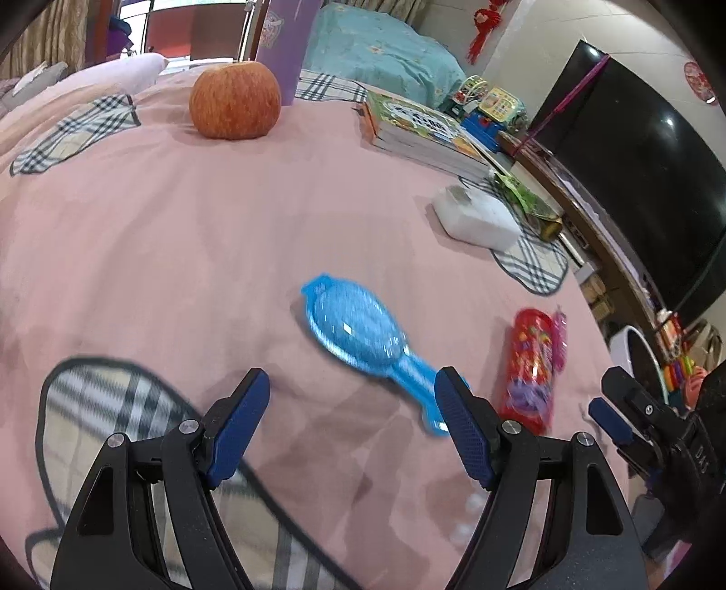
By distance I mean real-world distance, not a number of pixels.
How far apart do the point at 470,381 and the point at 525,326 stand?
58 millimetres

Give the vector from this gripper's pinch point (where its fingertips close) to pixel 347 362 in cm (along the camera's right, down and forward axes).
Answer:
(0.0, -0.4, 0.0)

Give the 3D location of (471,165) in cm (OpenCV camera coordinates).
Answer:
(15.6, -16.9, 30.5)

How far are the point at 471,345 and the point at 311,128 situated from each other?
0.270 meters

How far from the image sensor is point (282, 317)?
13.6 cm

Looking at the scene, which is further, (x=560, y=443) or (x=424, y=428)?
(x=424, y=428)

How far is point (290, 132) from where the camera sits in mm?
250

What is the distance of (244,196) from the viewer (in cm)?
17.6

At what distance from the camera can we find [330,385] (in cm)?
12.4

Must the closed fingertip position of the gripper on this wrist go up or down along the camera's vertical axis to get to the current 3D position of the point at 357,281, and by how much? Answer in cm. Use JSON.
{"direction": "up", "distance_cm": 4.5}

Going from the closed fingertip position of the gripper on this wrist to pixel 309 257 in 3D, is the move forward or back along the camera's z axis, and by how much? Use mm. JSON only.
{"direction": "forward", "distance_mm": 32}

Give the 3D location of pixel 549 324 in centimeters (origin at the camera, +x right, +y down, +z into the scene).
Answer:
(14.4, 1.9, 16.3)

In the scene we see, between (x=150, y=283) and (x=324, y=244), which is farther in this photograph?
(x=324, y=244)

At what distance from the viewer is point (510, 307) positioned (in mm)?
200

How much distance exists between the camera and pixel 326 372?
127 mm

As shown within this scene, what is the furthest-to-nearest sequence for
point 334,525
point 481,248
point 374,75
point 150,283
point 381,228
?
point 374,75, point 481,248, point 381,228, point 150,283, point 334,525

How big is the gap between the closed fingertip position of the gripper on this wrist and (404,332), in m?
0.042

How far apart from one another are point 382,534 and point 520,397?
0.330 feet

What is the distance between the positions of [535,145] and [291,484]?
1.620m

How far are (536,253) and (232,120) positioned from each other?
34.6 centimetres

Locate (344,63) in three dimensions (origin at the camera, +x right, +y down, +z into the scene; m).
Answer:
(-0.025, -1.302, 1.148)

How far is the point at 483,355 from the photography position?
0.162m

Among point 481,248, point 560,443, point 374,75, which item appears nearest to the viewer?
point 560,443

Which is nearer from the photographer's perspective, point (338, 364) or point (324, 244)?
point (338, 364)

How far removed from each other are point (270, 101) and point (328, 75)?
33.3cm

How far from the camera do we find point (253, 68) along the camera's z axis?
18.5cm

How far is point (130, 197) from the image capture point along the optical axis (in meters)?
0.143
